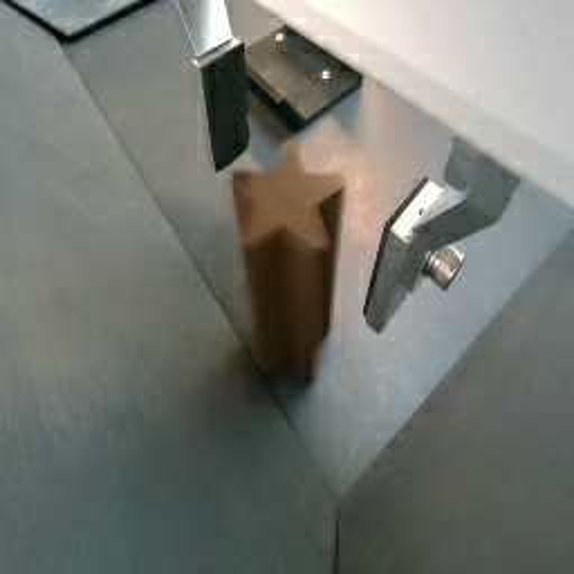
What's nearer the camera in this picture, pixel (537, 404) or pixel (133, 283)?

pixel (537, 404)

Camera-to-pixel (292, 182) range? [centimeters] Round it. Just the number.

17

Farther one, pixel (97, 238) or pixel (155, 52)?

pixel (155, 52)

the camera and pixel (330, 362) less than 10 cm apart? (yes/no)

No

